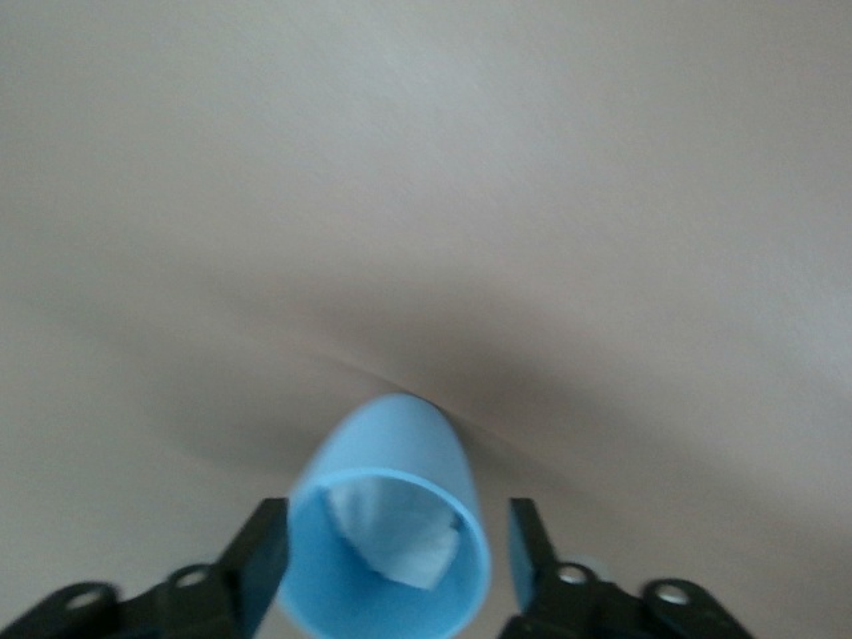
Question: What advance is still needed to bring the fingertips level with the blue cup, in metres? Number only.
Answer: 0.042

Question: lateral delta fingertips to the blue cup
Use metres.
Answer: left: 0.003

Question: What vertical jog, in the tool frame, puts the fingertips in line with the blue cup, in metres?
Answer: up: 0.012

